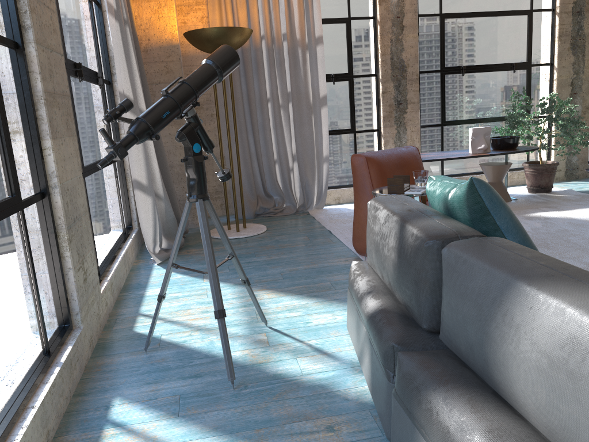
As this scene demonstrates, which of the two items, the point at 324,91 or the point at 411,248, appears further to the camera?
the point at 324,91

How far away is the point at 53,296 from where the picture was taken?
224 centimetres

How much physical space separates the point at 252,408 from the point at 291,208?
374 centimetres

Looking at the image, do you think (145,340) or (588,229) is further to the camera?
(588,229)

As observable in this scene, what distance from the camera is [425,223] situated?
1.75 metres

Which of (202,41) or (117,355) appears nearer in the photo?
(117,355)

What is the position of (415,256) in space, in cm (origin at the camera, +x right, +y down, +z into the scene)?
(39, 11, 165)

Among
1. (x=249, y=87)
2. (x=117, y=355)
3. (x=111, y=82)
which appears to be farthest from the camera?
(x=249, y=87)

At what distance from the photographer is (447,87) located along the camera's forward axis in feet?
19.9

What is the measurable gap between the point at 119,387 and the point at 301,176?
3624 millimetres

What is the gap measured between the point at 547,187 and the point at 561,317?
5.18 m

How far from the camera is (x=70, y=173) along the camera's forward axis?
2.47m

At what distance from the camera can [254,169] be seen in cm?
560

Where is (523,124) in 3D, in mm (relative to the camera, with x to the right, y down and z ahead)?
(2495, -1058, 5566)

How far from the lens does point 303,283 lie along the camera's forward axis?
3305 millimetres

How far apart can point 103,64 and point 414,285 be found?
344 cm

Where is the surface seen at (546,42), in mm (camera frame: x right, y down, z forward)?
(3050, -2159, 6167)

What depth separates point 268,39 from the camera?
5301 millimetres

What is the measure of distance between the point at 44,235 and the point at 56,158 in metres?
0.35

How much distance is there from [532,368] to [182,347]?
5.94 ft

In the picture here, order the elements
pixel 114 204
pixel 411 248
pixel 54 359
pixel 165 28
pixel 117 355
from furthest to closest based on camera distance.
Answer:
pixel 165 28 > pixel 114 204 > pixel 117 355 > pixel 54 359 > pixel 411 248

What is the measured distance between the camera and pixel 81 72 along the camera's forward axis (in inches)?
123

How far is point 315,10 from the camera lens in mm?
5393
